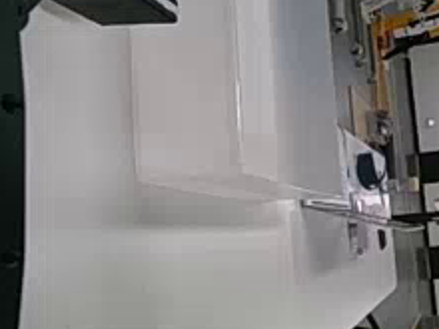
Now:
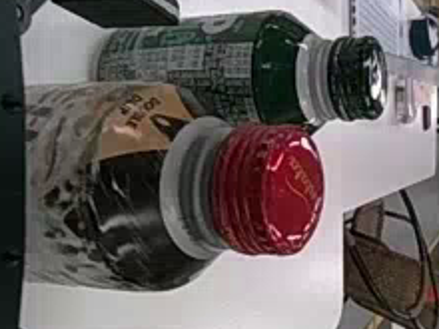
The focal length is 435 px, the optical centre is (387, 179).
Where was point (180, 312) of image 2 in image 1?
out of view
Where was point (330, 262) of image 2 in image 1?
out of view
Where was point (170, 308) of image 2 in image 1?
out of view
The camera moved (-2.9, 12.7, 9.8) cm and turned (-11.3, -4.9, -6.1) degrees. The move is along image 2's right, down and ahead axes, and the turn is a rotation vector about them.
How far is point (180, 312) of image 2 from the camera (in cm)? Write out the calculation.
Match in image 1: out of view, so can't triangulate
Estimated depth ≈ 27.4 cm
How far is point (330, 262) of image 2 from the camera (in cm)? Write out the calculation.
Match in image 1: out of view, so can't triangulate
Estimated depth ≈ 52.4 cm
